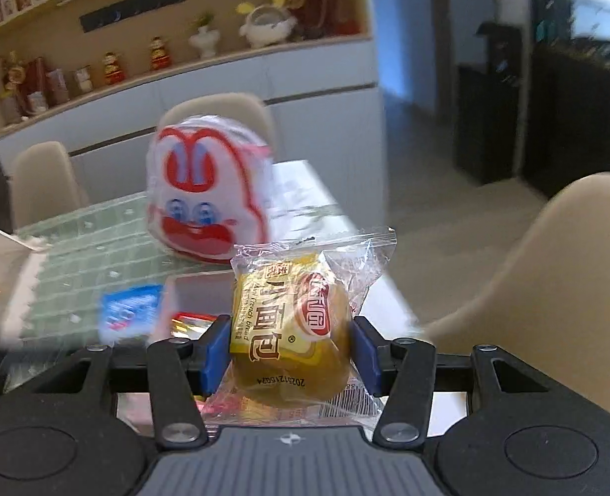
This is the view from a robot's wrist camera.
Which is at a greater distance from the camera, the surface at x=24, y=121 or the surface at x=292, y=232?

the surface at x=24, y=121

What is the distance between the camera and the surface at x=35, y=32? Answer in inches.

45.7 inches

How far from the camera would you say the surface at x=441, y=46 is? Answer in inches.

103.8 inches

